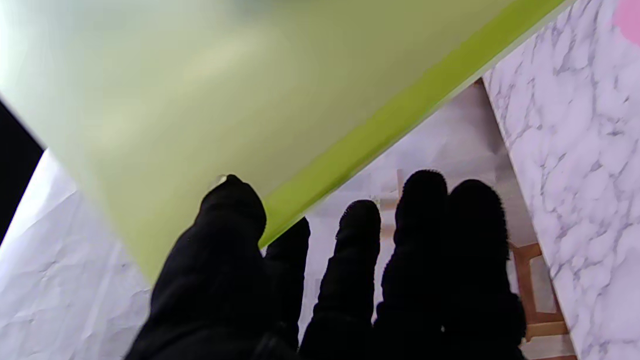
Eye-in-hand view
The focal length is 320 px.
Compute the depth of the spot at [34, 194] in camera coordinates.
0.75 m
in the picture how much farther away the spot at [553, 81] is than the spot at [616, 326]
0.12 m
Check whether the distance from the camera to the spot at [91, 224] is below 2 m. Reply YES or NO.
YES
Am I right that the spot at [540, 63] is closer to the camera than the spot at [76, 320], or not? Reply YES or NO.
YES
